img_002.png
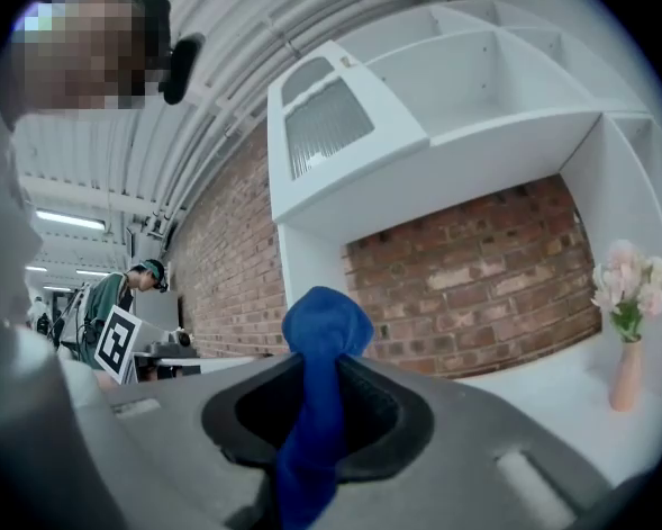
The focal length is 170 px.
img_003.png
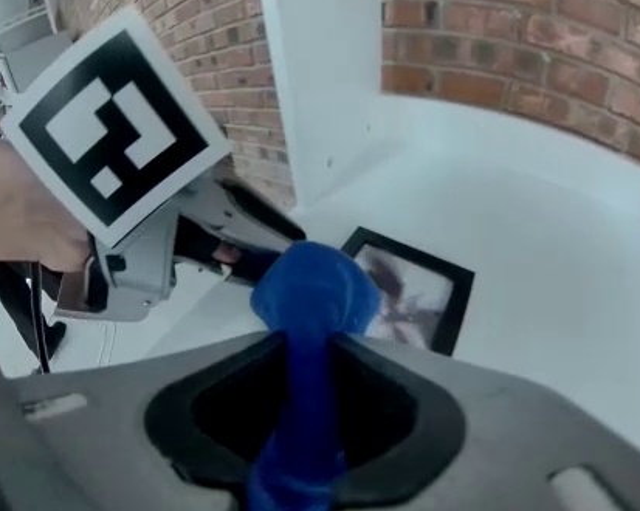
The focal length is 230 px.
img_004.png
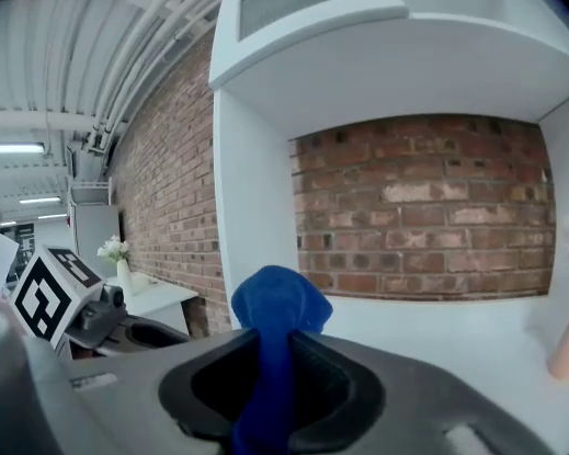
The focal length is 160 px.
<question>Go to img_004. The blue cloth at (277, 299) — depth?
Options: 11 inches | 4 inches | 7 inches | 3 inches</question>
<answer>4 inches</answer>
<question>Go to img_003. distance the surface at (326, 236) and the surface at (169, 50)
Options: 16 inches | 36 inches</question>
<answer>36 inches</answer>
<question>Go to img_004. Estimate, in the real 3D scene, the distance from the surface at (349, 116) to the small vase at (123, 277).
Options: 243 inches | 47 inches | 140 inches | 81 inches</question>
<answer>47 inches</answer>
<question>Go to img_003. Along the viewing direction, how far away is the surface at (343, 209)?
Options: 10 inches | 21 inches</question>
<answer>10 inches</answer>
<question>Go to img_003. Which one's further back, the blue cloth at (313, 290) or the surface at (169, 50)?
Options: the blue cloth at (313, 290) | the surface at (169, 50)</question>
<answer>the surface at (169, 50)</answer>
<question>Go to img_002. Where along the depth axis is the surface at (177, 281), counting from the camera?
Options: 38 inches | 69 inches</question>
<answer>69 inches</answer>
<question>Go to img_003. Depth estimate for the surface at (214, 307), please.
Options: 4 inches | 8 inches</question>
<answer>8 inches</answer>
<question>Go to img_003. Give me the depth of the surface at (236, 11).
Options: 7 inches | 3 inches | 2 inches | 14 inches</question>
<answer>14 inches</answer>
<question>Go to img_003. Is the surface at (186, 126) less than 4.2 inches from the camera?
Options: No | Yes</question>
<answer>Yes</answer>
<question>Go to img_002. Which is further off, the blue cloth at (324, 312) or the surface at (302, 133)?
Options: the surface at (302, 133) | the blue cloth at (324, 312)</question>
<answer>the surface at (302, 133)</answer>
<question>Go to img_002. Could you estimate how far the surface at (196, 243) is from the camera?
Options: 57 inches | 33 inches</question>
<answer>57 inches</answer>
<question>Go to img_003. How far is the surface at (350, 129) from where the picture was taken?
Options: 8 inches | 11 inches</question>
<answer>11 inches</answer>
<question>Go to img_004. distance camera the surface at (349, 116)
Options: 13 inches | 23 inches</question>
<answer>13 inches</answer>
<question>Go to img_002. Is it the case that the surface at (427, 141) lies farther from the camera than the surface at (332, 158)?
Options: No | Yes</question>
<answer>No</answer>
